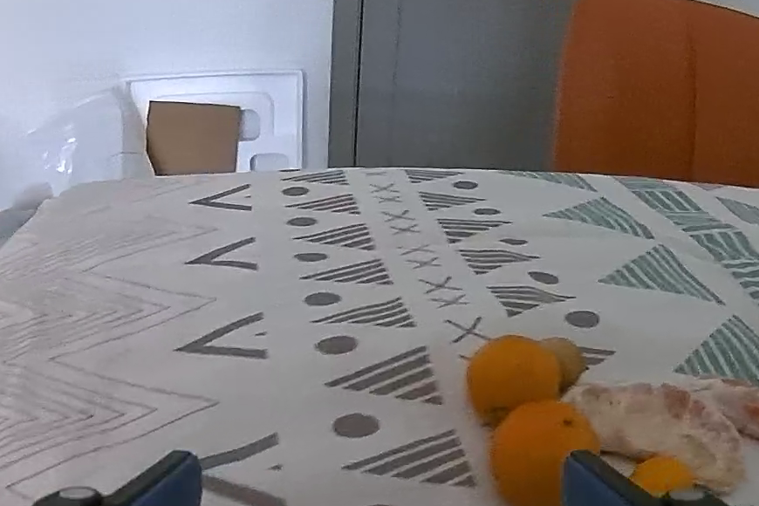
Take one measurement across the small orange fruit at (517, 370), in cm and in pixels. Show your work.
Real size ≈ 3.8 cm
Endpoints: (468, 392), (555, 355)
Size in the image = √((555 - 468)² + (392 - 355)²) = 95 px
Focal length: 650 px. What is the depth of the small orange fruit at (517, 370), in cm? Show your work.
Depth = focal length · real size / size in the image = 650 · 3.8 / 95 = 26.0 cm
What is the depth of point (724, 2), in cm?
127.7
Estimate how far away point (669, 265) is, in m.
0.39
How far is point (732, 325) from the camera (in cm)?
33.2
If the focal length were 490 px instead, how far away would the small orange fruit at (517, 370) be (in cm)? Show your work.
Depth = focal length · real size / size in the image = 490 · 3.8 / 95 = 19.6 cm
